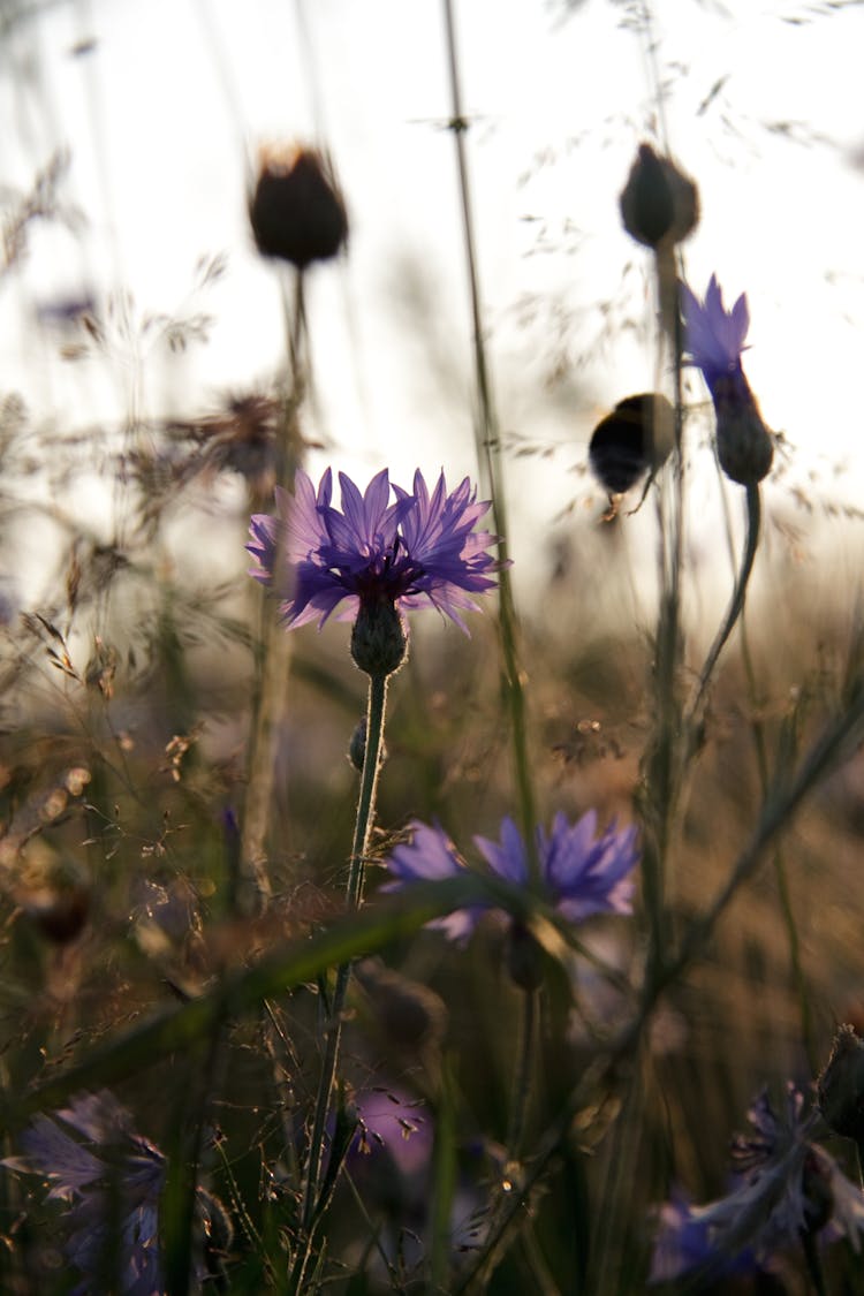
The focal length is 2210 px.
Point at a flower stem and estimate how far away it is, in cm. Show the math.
Pixel: (342, 971)
Edge pixels: (301, 1272), (384, 675)
Span in the image = √((384 − 301)² + (1272 − 675)²) = 603 px
Physical span ≈ 9.1 cm
Depth = focal length × physical span / span in the image = 2210 × 9.1 / 603 = 33.4 cm
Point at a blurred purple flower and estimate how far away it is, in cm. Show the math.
Pixel: (560, 859)
Edge pixels: (388, 868), (635, 864)
Span in the image = √((635 − 388)² + (868 − 864)²) = 247 px
Physical span ≈ 4.3 cm
Depth = focal length × physical span / span in the image = 2210 × 4.3 / 247 = 38.5 cm
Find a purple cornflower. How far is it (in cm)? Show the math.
Pixel: (373, 548)
Edge pixels: (249, 551), (495, 543)
Span in the image = √((495 − 249)² + (551 − 543)²) = 246 px
Physical span ≈ 4.2 cm
Depth = focal length × physical span / span in the image = 2210 × 4.2 / 246 = 37.7 cm
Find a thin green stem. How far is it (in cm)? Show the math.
Pixel: (667, 650)
Edge pixels: (652, 976), (673, 256)
Span in the image = √((673 − 652)² + (976 − 256)²) = 720 px
Physical span ≈ 10.4 cm
Depth = focal length × physical span / span in the image = 2210 × 10.4 / 720 = 31.9 cm
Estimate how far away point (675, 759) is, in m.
0.32
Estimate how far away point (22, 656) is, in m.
0.35
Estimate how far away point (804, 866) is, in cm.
52.8
